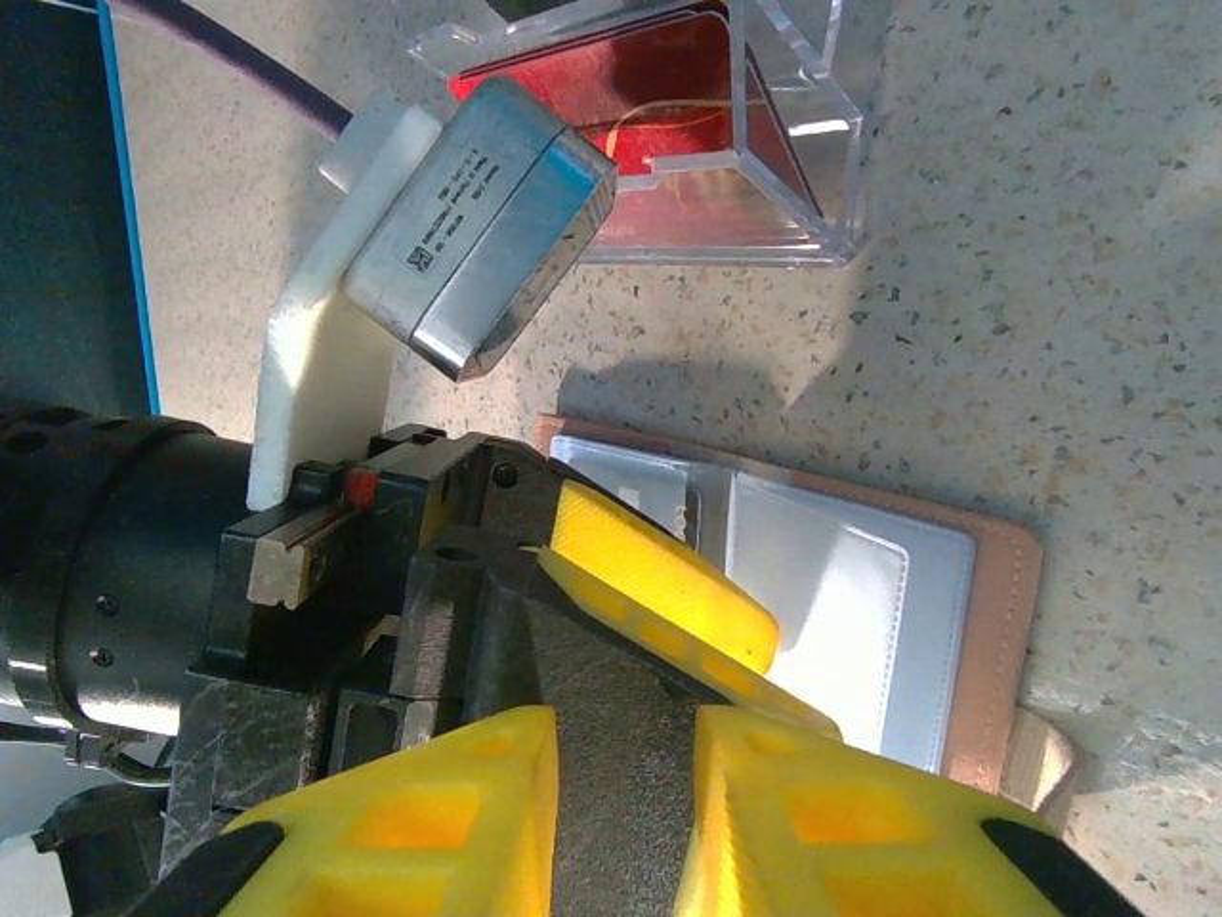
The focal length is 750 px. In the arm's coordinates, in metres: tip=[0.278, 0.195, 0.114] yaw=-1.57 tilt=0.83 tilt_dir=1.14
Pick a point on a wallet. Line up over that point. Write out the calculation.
Wallet: at (860, 583)
Where the gripper would land: (650, 730)
Error right in the image ≈ -0.018 m (measured parallel to the ground, though from here the point appears right of the landing spot)
Error up in the image ≈ -0.005 m (measured parallel to the ground, though from here the point appears above the landing spot)
Image right, in the arm's axes = (cos(yaw), sin(yaw)) = (cos(-1.57), sin(-1.57)) = (0.001, -1.000)
Image up, in the arm's axes = (-sin(yaw), cos(yaw)) = (1.000, 0.001)
Move = error right × image right + error up × image up = -0.018 × (0.001, -1.000) + (-0.005) × (1.000, 0.001) = (-0.005, 0.018) m
New position = tip + move = (0.278, 0.195) + (-0.005, 0.018) = (0.273, 0.213) m
Length of the move = √((-0.005)² + 0.018²) = 0.019 m
Lined up before moving (within 0.02 m)? 0.019 < 0.02, so yes
